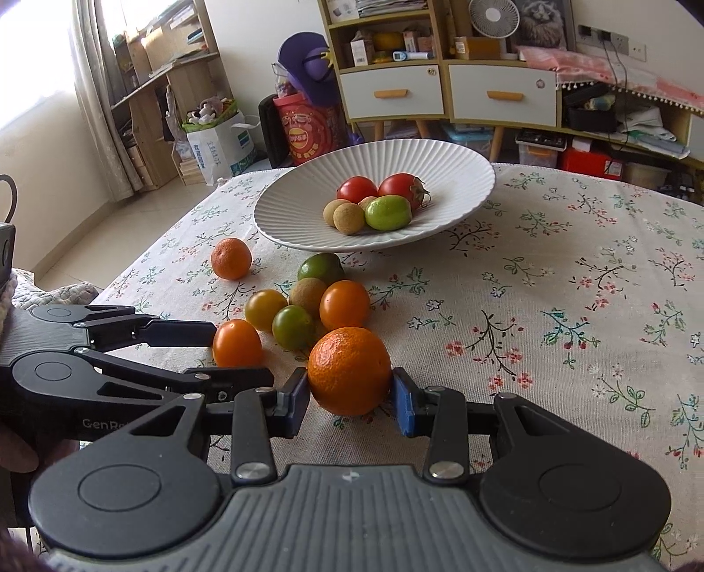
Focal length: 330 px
In reality, the mandarin is 0.034 metres wide.
From the camera's viewpoint, the closer of the tablecloth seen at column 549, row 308 and the mandarin is the mandarin.
